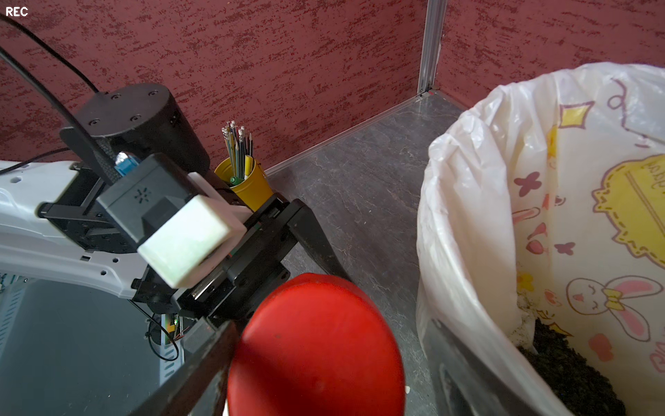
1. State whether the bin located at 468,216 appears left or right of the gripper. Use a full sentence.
To center on the bin located at 468,216, the arm must translate right.
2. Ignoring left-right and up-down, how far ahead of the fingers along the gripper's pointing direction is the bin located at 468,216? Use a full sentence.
For the fingertips to be even with the bin located at 468,216, the arm must advance 9.6 cm.
